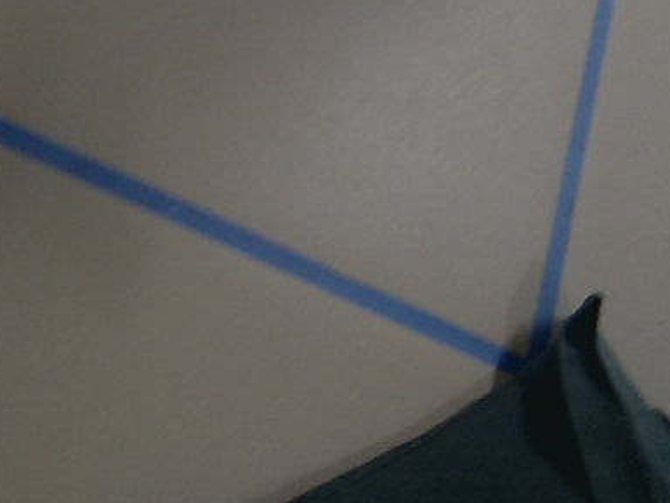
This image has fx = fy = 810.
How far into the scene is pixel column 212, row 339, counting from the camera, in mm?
I'd estimate 294 millimetres.
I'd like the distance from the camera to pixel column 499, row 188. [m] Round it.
Close to 0.36 metres.
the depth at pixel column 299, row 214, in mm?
Close to 316 millimetres.
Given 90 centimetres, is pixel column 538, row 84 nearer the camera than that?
Yep.
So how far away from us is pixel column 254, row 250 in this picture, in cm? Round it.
Roughly 31 centimetres.
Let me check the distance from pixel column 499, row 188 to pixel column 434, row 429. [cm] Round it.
roughly 11 centimetres
